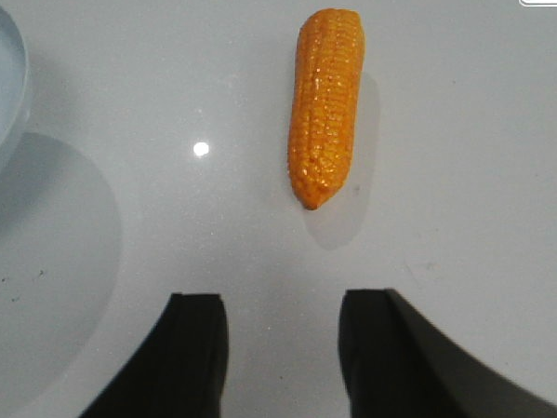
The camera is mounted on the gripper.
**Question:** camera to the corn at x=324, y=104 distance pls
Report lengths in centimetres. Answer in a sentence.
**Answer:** It's about 26.6 centimetres away.

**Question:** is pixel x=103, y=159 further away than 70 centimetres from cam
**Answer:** No.

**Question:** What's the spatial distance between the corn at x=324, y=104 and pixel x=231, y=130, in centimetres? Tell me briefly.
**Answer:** 7.5 centimetres or so.

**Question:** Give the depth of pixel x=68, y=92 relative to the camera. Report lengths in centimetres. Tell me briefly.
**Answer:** Estimated at 33.2 centimetres.

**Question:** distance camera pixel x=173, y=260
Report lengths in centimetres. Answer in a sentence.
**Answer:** The depth is 27.6 centimetres.

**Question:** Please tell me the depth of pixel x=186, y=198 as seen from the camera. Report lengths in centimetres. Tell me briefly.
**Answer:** Maybe 29.2 centimetres.

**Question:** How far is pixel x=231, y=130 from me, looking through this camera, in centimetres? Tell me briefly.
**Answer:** 31.1 centimetres from the camera.

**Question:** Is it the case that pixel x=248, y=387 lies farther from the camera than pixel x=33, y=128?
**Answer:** No.

